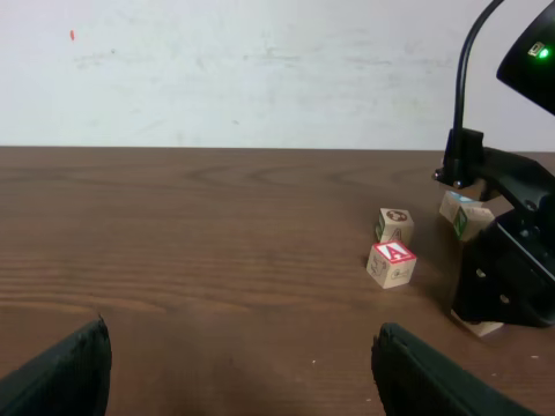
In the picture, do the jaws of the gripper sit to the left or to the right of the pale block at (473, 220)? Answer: Left.
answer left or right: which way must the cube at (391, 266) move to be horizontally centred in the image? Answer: Left.
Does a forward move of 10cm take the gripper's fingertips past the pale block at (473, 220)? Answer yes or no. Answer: No.
